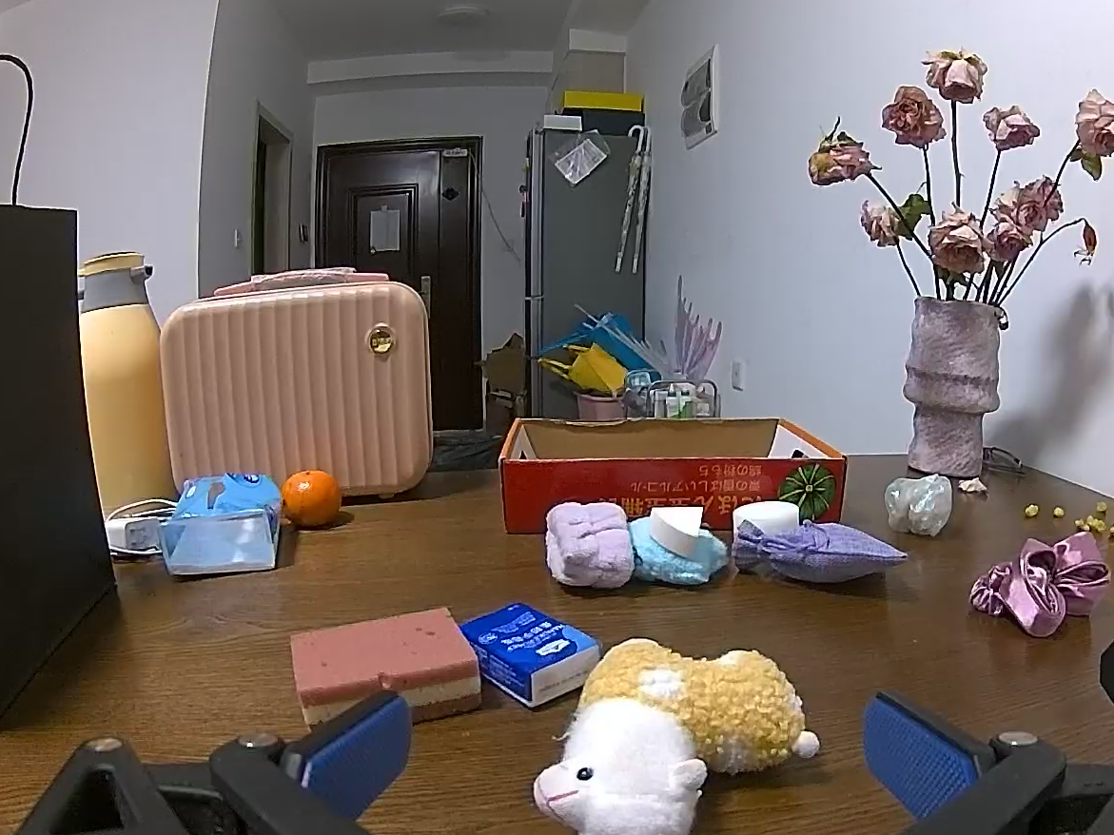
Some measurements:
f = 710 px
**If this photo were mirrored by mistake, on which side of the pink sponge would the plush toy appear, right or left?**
left

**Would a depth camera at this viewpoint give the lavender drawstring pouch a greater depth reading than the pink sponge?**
yes

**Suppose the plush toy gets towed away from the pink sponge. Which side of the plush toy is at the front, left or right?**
right

